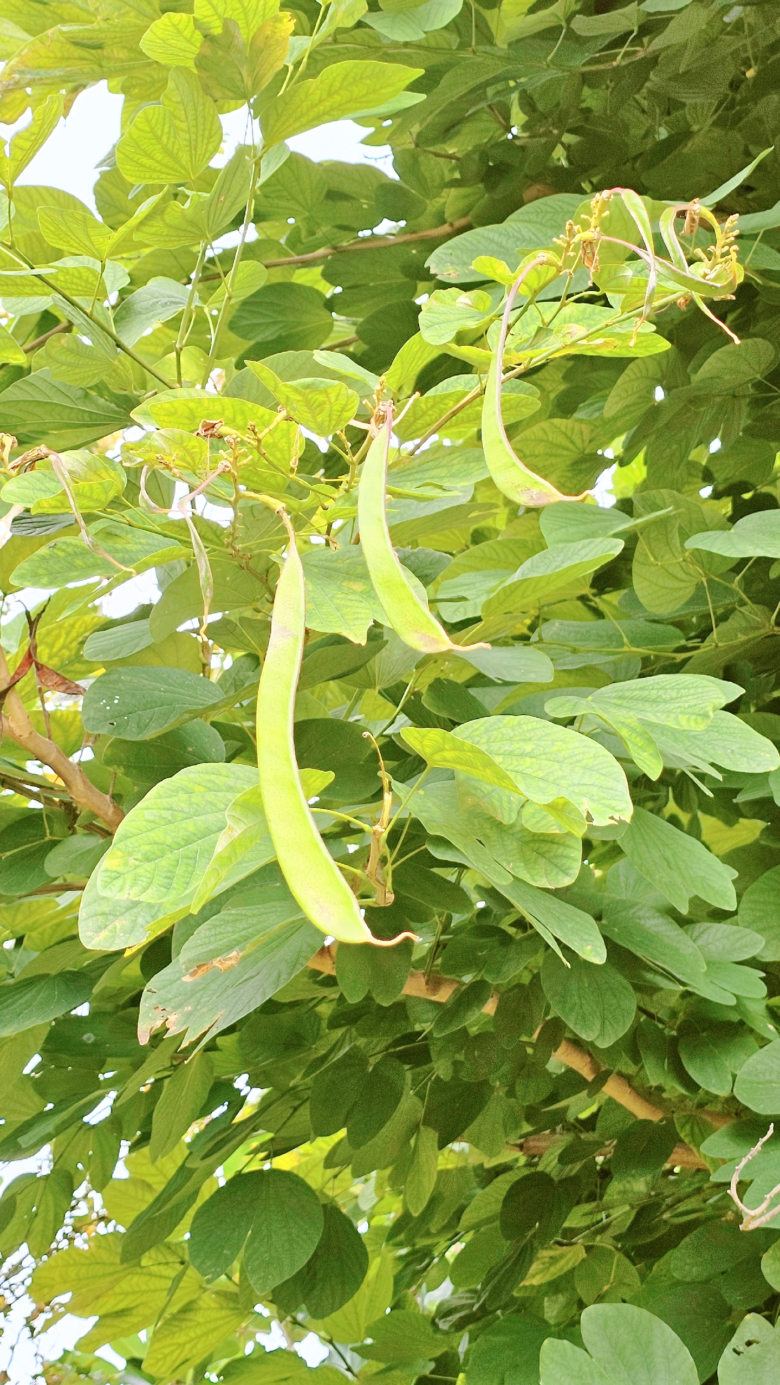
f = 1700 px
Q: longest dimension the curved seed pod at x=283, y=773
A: ~19.1 cm
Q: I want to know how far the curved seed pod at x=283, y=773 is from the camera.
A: ~77.1 cm
